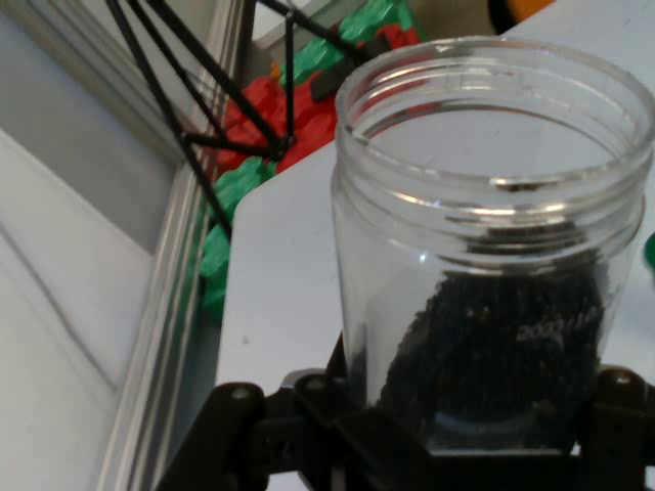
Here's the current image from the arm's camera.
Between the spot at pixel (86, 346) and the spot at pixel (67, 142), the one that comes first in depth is the spot at pixel (86, 346).
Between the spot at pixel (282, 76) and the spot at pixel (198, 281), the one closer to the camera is the spot at pixel (198, 281).
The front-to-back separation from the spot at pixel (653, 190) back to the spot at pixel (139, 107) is 0.656 m.
